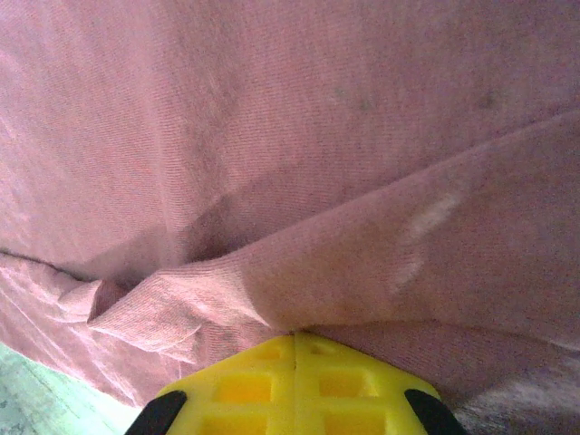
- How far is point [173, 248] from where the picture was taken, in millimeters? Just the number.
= 109
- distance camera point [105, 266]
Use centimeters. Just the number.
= 14.8
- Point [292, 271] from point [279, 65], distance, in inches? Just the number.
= 1.7
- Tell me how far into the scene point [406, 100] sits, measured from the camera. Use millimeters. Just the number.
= 55
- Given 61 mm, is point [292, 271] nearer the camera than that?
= No
